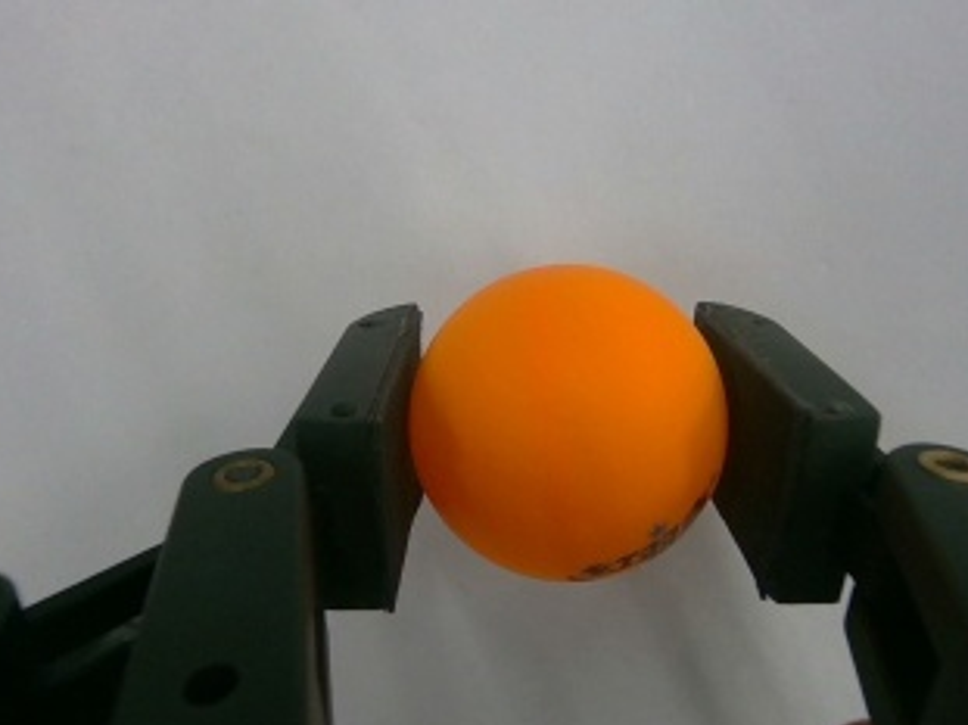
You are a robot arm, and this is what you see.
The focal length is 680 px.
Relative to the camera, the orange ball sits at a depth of 3 inches.
